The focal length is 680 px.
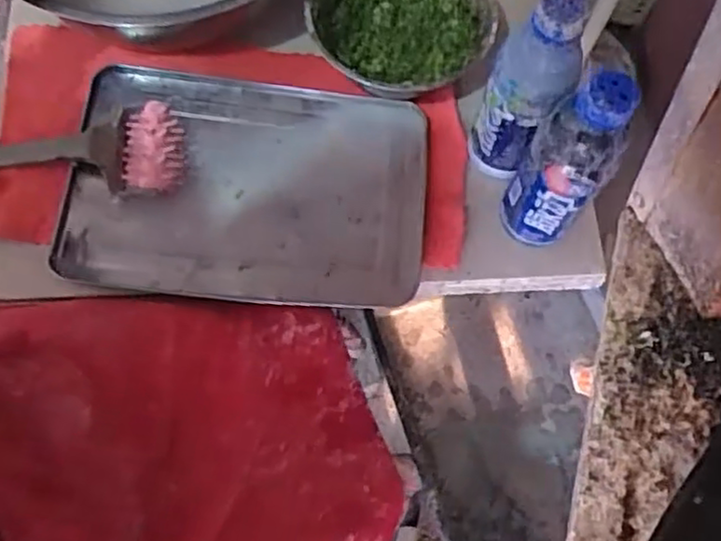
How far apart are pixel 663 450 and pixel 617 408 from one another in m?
0.043

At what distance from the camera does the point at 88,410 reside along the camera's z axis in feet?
1.763

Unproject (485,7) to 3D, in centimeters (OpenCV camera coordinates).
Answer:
(13.0, -27.4, 71.1)

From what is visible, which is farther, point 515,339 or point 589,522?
point 515,339

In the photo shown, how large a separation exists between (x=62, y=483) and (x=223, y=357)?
0.542 feet

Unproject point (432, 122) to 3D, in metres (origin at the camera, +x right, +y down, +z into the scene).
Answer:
(0.076, -0.156, 0.718)

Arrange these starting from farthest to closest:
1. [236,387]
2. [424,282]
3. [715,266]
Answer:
[424,282], [236,387], [715,266]

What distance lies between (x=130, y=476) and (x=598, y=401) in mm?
370

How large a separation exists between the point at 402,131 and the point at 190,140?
218 mm

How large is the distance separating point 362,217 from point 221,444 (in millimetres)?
251

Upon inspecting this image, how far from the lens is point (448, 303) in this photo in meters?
0.937

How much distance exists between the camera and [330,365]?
0.688m

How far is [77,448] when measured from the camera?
1.701ft

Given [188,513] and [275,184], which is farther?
[275,184]

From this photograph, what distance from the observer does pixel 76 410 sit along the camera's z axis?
1.746ft

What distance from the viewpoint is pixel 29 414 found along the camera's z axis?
0.512 m

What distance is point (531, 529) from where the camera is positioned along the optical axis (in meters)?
0.850

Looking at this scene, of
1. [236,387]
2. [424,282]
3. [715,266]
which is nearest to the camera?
[715,266]

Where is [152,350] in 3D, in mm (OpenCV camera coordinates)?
(-180, 69, 590)

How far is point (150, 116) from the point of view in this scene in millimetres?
651

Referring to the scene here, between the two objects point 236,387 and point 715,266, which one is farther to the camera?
point 236,387

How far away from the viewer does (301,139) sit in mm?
700
